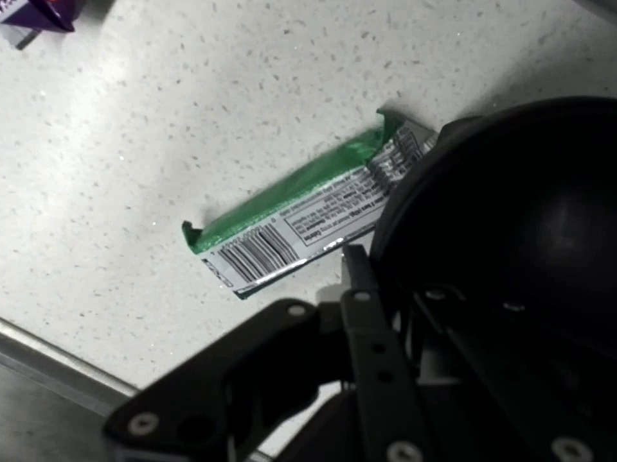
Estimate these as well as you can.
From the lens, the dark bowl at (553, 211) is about 181 mm away.
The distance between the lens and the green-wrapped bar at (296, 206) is 211 mm.
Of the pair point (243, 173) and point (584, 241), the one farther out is point (243, 173).
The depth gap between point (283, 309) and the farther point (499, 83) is 78 mm.
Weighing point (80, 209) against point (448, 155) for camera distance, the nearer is point (448, 155).
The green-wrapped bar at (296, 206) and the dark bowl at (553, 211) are 102 mm apart.
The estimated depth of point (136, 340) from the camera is 294 mm.
